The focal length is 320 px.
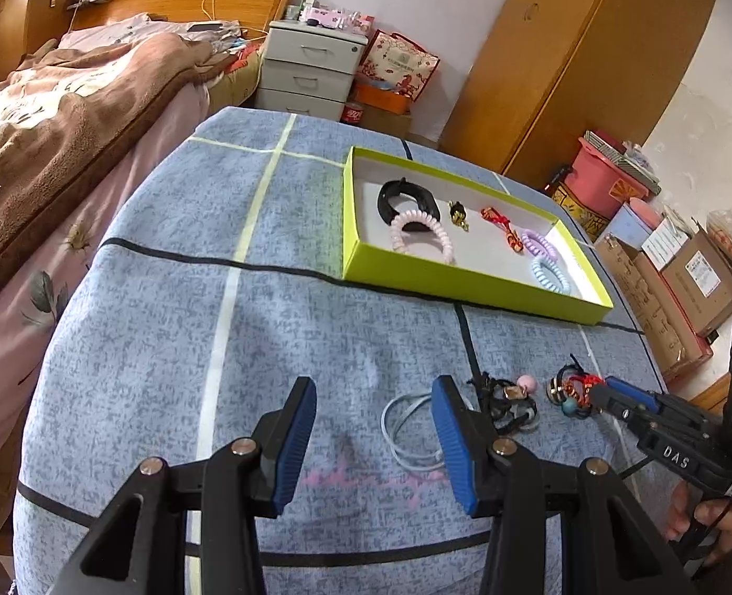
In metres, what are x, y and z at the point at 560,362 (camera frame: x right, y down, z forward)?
(0.162, 0.054, 0.231)

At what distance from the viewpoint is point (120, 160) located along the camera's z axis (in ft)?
1.28

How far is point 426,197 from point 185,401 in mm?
253

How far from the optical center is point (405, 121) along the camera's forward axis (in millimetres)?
1482

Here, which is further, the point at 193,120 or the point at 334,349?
the point at 193,120

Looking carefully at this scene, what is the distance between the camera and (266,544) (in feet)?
0.34

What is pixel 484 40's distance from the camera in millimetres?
1253

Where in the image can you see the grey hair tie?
[411,428]

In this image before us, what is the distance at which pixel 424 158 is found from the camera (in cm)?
39.7

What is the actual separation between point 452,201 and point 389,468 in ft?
0.92

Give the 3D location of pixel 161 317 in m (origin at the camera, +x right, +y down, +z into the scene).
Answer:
(-0.111, 0.011, 0.149)

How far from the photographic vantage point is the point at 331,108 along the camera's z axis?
1.20m

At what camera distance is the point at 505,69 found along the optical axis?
3.452 feet

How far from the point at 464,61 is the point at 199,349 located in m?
1.91

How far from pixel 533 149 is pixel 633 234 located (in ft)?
1.56

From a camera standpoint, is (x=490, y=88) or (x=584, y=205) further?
(x=490, y=88)

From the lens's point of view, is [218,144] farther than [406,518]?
Yes

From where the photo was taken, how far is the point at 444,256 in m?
0.25
